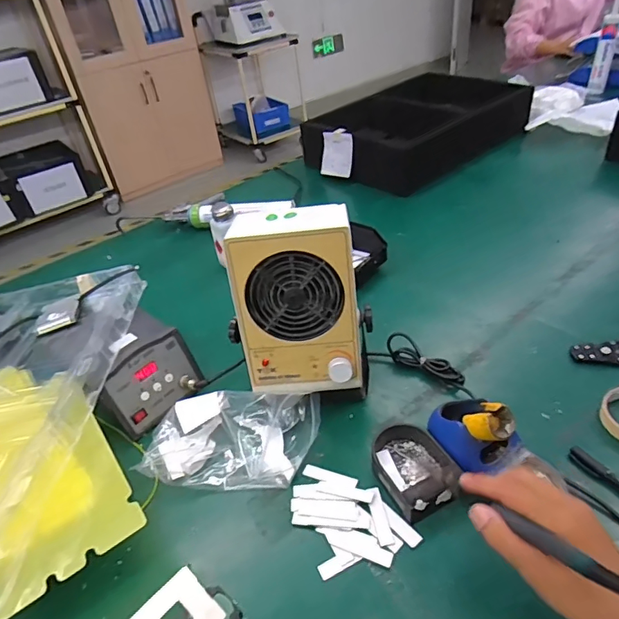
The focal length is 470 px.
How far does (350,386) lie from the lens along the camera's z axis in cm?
57.5

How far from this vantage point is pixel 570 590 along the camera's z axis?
34.0 centimetres

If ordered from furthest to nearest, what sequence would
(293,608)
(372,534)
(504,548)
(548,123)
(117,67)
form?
(117,67), (548,123), (372,534), (293,608), (504,548)

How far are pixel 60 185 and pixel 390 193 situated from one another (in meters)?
1.993

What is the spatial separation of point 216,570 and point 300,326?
10.73 inches

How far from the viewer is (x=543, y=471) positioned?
1.643ft

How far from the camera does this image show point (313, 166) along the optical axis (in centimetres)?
118.8

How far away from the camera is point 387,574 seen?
451 millimetres

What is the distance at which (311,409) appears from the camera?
593 mm

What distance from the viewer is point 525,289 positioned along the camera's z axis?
736 mm

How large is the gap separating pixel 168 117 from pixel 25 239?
1.019 metres

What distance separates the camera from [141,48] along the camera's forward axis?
2.420m

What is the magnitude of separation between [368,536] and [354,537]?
0.015 m

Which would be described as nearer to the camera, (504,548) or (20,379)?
(504,548)

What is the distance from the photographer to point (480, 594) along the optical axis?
1.402ft

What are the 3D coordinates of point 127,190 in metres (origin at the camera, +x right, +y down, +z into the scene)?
(-1.041, -0.684, 2.671)

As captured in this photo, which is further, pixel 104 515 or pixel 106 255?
pixel 106 255

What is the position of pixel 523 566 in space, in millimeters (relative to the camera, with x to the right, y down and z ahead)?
(164, 196, 357)

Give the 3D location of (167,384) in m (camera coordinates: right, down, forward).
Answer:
(-0.195, 0.103, 0.642)

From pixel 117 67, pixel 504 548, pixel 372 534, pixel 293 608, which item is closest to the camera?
pixel 504 548

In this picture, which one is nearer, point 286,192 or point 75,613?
point 75,613

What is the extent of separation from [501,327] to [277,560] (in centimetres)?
44.6

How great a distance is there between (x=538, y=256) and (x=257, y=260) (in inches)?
20.03
